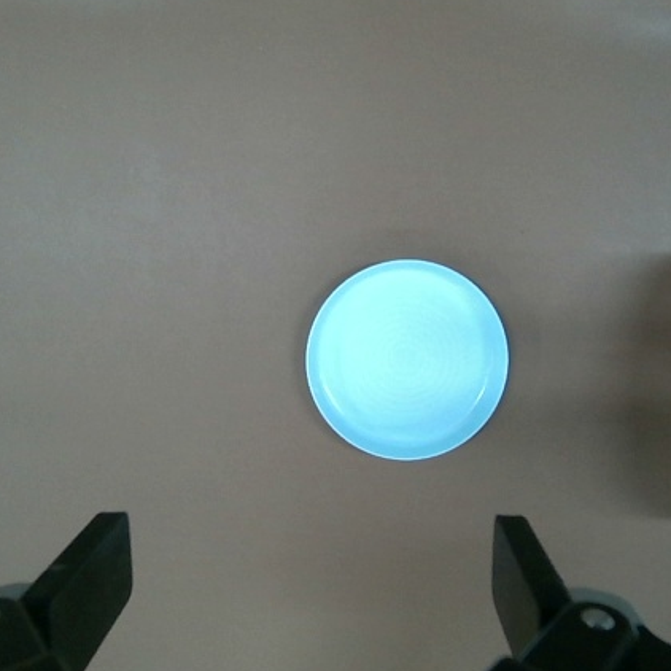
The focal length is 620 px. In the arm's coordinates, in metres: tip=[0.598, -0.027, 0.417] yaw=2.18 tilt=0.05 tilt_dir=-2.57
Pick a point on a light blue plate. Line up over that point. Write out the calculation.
Light blue plate: at (406, 349)
Going straight down, the gripper lands at: (339, 365)
Error right in the picture ≈ 0.063 m
Error up in the picture ≈ 0.015 m
Picture right, in the arm's axes = (cos(yaw), sin(yaw)) = (cos(2.18), sin(2.18)) = (-0.572, 0.820)
Picture up, in the arm's axes = (-sin(yaw), cos(yaw)) = (-0.820, -0.572)
Move = error right · picture right + error up · picture up = 0.063 · (-0.572, 0.820) + 0.015 · (-0.820, -0.572) = (-0.048, 0.043) m
New position = tip + move = (0.598, -0.027) + (-0.048, 0.043) = (0.550, 0.016) m
Distance to move = √((-0.048)² + 0.043²) = 0.064 m
Lined up before the move (within 0.02 m)? 0.064 ≥ 0.02, so no
